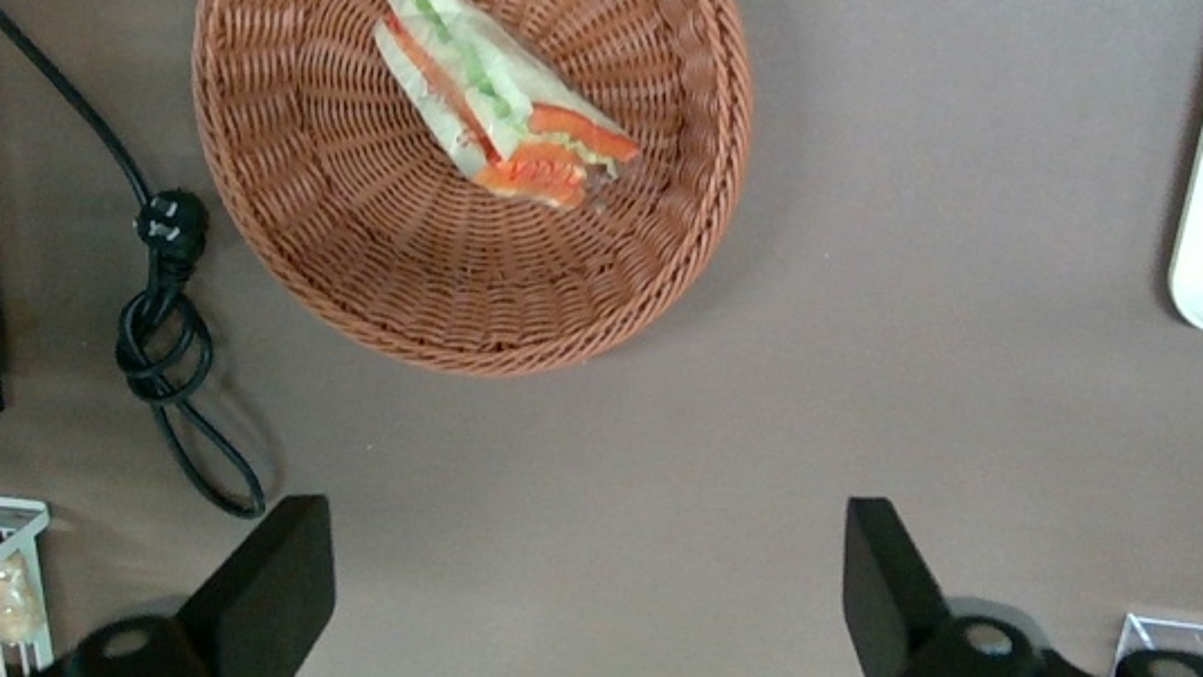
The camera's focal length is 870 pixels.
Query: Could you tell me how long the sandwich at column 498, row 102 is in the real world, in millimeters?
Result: around 135 mm
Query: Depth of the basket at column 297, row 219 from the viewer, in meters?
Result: I'd say 0.491 m.
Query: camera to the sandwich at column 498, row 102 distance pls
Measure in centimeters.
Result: It's 37.9 cm away.
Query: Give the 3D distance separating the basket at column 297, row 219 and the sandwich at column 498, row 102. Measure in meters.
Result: Around 0.182 m.
